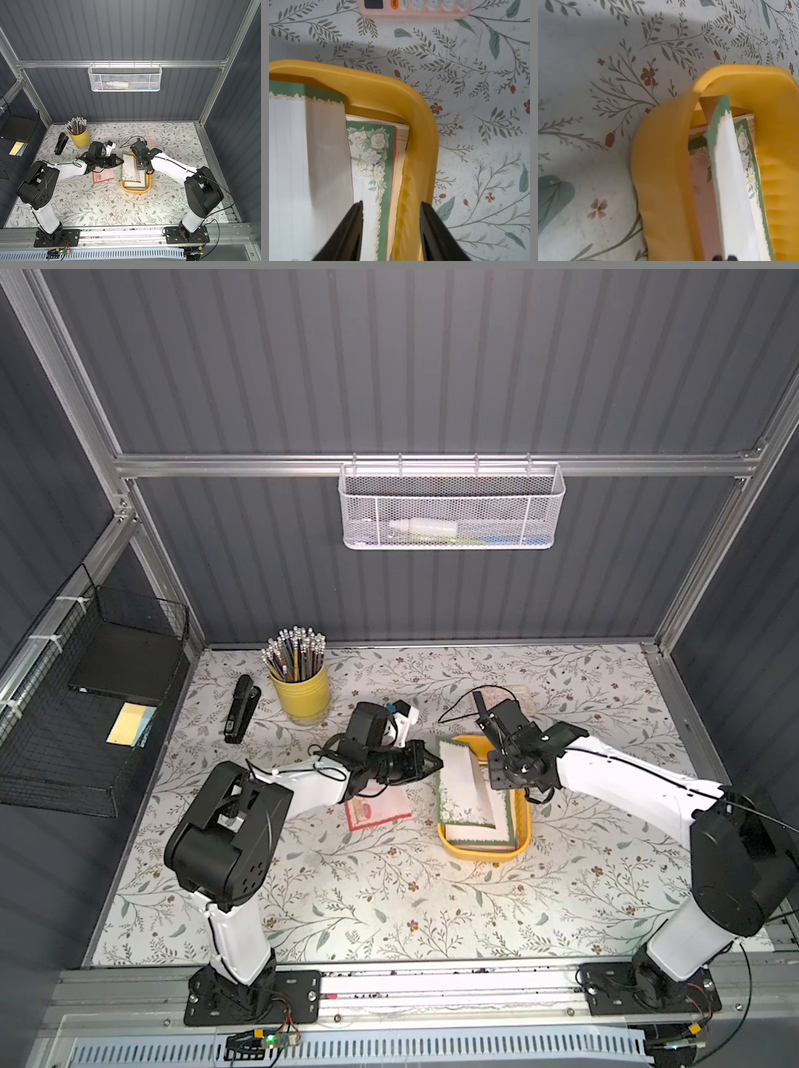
What depth would a depth sensor at the camera report for point x=564, y=257?
[a] 39 mm
[b] 135 mm
[c] 250 mm
[d] 73 mm
=> [b] 135 mm
What depth would a depth sensor at the camera report for point x=729, y=30?
[a] 462 mm
[b] 242 mm
[c] 127 mm
[d] 882 mm
=> [b] 242 mm
What depth would a depth sensor at the camera report for point x=679, y=20?
[a] 199 mm
[b] 406 mm
=> [a] 199 mm
What depth would a depth sensor at the camera report for point x=718, y=25?
[a] 39 mm
[b] 70 mm
[c] 231 mm
[d] 127 mm
=> [c] 231 mm
What depth would a depth sensor at the camera report for point x=779, y=207?
[a] 222 mm
[b] 142 mm
=> [a] 222 mm
